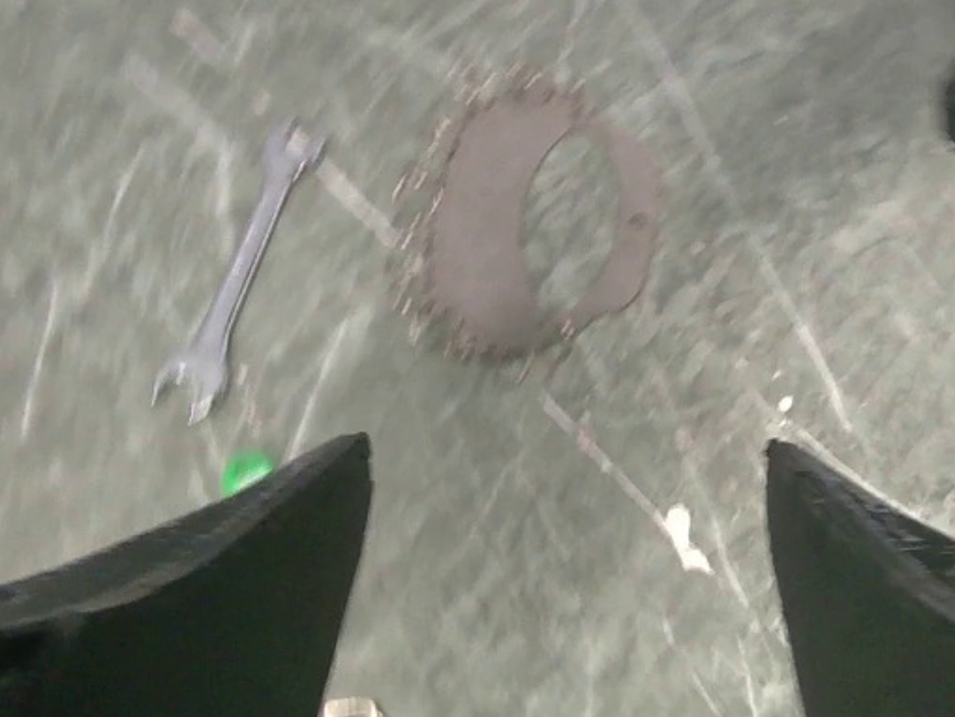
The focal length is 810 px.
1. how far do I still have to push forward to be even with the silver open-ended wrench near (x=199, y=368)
Roughly 160 millimeters.
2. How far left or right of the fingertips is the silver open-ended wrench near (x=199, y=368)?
Left: 188 millimeters.
